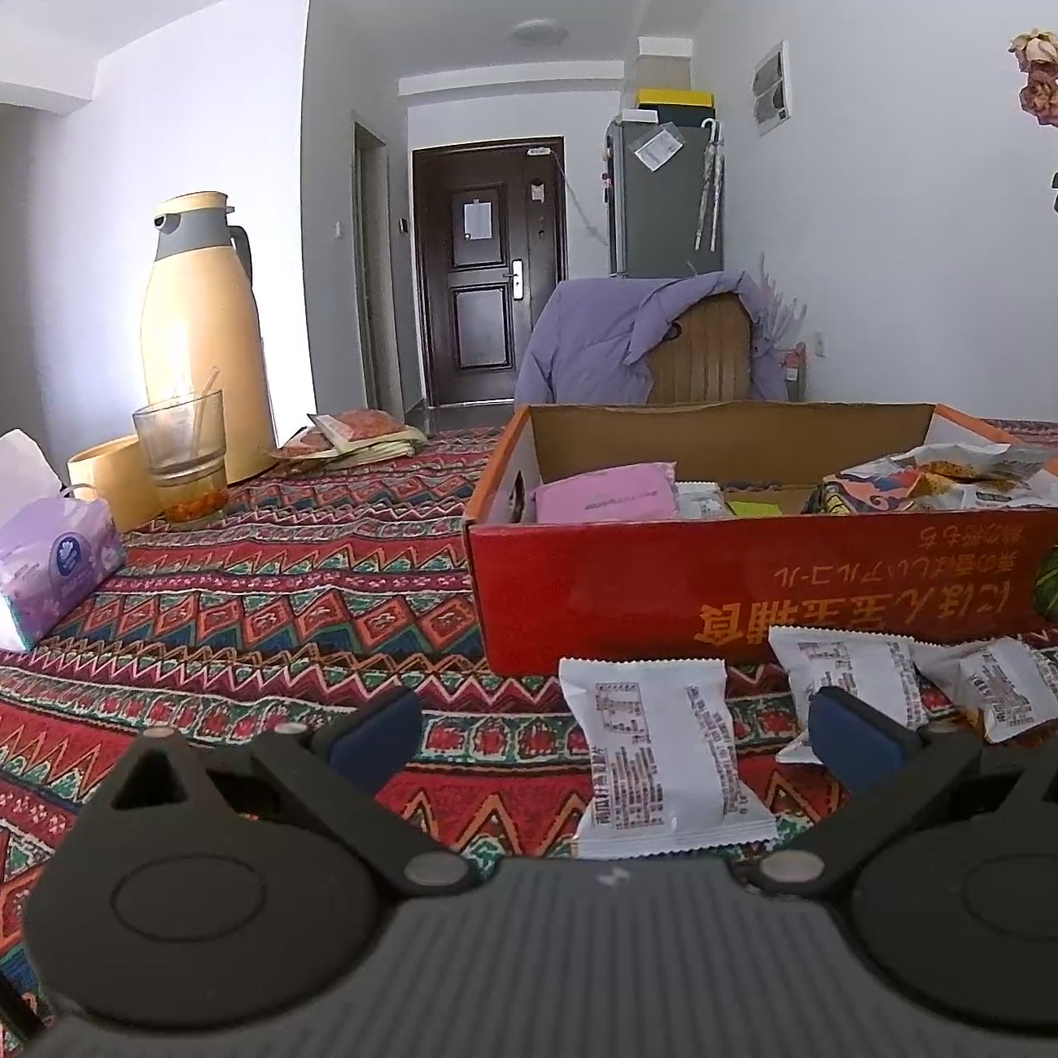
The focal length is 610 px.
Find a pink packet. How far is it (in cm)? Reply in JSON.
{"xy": [642, 490], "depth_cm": 26.1}
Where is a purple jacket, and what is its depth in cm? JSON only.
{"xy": [596, 332], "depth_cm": 116.8}
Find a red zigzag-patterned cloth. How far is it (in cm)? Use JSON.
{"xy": [325, 596], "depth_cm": 30.6}
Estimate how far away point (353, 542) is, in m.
0.378
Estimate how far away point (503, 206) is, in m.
4.073
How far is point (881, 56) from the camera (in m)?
1.097
